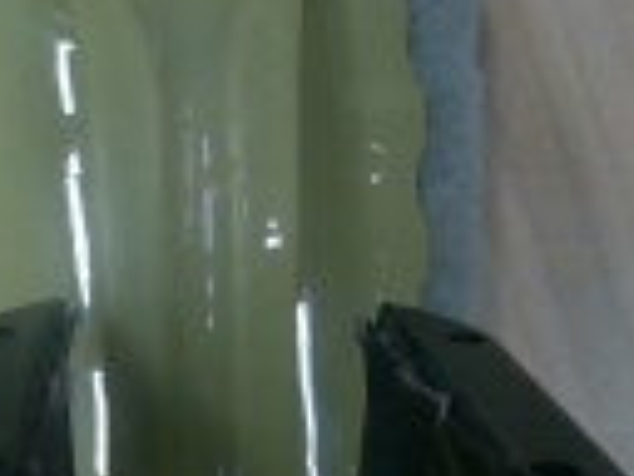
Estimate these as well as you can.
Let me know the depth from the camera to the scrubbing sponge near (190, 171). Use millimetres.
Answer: 119 mm, roughly.
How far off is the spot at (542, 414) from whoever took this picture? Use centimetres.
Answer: The spot at (542, 414) sits about 8.6 cm away.
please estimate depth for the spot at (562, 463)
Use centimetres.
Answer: That's 7.9 cm.
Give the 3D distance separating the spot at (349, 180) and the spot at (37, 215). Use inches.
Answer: My estimate is 1.5 in.
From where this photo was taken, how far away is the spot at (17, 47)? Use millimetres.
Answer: I'd say 126 mm.
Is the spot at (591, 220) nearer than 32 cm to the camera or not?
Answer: yep
